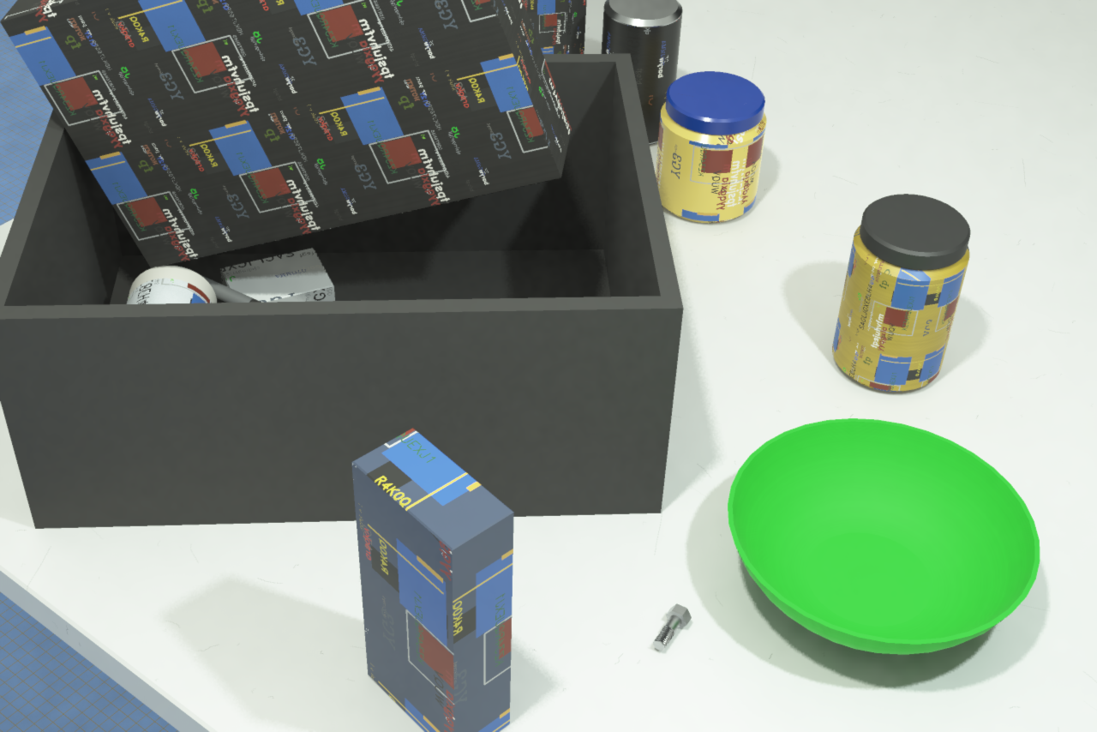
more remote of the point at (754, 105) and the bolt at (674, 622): point at (754, 105)
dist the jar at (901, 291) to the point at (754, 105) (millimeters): 243
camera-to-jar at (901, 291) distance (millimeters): 1027
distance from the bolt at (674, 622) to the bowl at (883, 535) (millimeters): 162
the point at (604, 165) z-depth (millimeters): 1156
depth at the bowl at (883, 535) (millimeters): 976
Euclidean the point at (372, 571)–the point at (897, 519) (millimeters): 362
